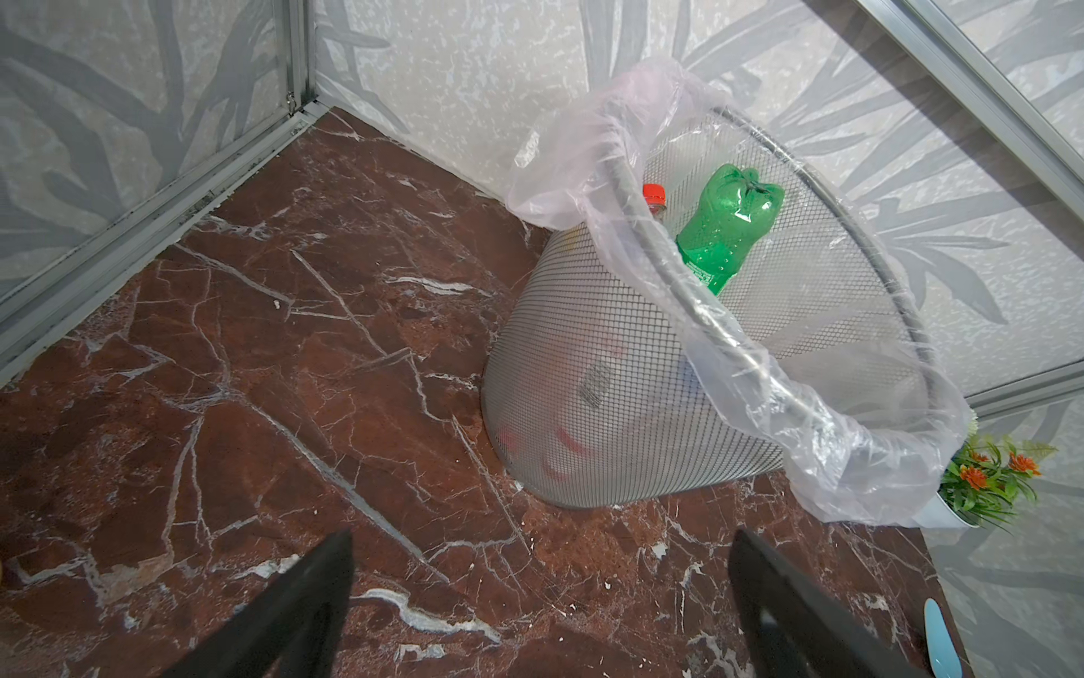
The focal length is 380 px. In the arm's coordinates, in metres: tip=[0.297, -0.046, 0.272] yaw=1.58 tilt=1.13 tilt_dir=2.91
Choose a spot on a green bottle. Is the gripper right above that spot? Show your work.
Green bottle: pixel (731, 220)
Going straight down, the gripper lands at: (380, 601)
Offset right in the image: about 0.185 m
Offset up in the image: about 0.236 m
Image right, in the arm's axes = (cos(yaw), sin(yaw)) = (cos(1.58), sin(1.58)) = (-0.009, 1.000)
Image up, in the arm's axes = (-sin(yaw), cos(yaw)) = (-1.000, -0.009)
Move = offset right * image right + offset up * image up = 0.185 * (-0.009, 1.000) + 0.236 * (-1.000, -0.009) = (-0.238, 0.183) m
New position = tip + move = (0.297, -0.046) + (-0.238, 0.183) = (0.059, 0.137) m
Distance to move = sqrt((-0.238)^2 + 0.183^2) = 0.300 m
Lined up (within 0.02 m)? 0.300 >= 0.02, so no
